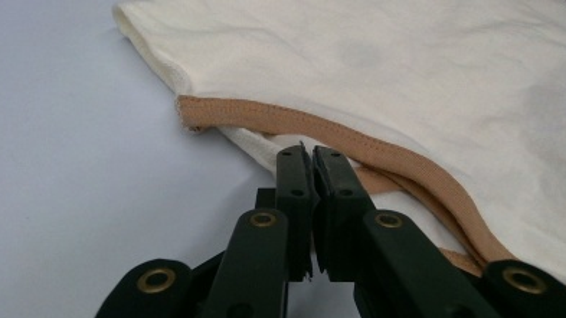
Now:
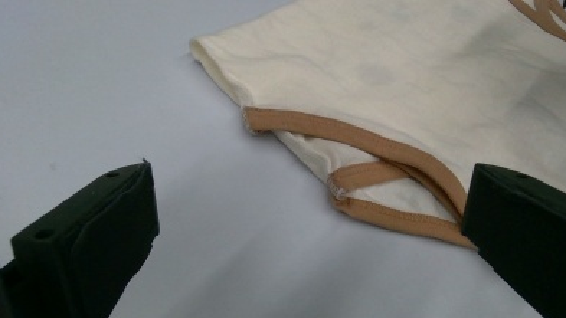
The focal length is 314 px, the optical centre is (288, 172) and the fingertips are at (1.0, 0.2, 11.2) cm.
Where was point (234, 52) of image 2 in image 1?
[171, 23]
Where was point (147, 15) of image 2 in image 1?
out of view
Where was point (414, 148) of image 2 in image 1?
[408, 151]
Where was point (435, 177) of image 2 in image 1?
[436, 191]
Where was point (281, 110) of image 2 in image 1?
[229, 99]
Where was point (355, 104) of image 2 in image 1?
[331, 92]
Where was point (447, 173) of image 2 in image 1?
[452, 185]
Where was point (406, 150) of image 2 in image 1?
[398, 153]
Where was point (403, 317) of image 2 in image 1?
out of view
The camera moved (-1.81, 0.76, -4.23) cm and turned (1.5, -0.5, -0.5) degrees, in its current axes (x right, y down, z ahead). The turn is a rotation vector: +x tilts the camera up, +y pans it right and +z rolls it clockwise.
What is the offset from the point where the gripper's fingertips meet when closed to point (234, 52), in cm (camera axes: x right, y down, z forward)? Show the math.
In image 1: (171, 23)
Lens distortion: small
Without the rotation = (171, 23) rotated by (-1.5, 0.5, 0.5) degrees = (177, 32)
Disparity in x = 177 - 234 = -57 px
Pixels from centre = 177 - 288 = -111 px
Depth = (focal length * move right - pixels from centre * move ahead) / disparity = (314 * (-1.81) - (-111) * (-4.23)) / (-57) = (-568.34 - 469.53) / (-57) = -1037.87 / (-57) = 18.2 cm
Right of the camera = (x - centre x) * depth / focal length = (234 - 288) * 18.2 / 314 = -3.1 cm
Down from the camera = (y - centre y) * depth / focal length = (52 - 172) * 18.2 / 314 = -7.0 cm
From the fingertips = (right, down, depth) - fingertips = (-3.1, -7.0, 18.2) - (1.0, 0.2, 11.2) = (-4.1, -7.2, 7.0) cm
If I closed now, would that point be between the fingertips? no
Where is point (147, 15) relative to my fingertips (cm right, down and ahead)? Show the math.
In image 1: out of view, so can't triangulate
Estimated depth ≈ 20.2 cm
Right of the camera ≈ -9.2 cm
Down from the camera ≈ -10.3 cm
From the fingertips = (right, down, depth) - fingertips = (-9.2, -10.3, 20.2) - (1.0, 0.2, 11.2) = (-10.2, -10.5, 9.0) cm
If I closed now, would that point be between the fingertips? no
